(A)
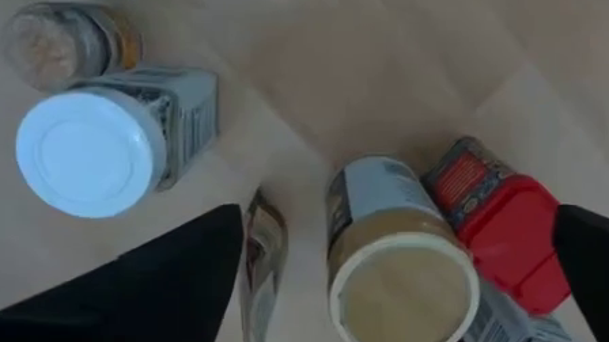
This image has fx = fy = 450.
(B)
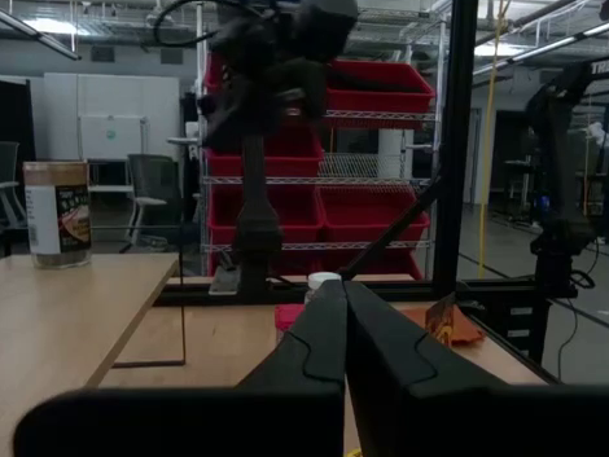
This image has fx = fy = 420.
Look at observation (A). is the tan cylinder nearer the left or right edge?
right

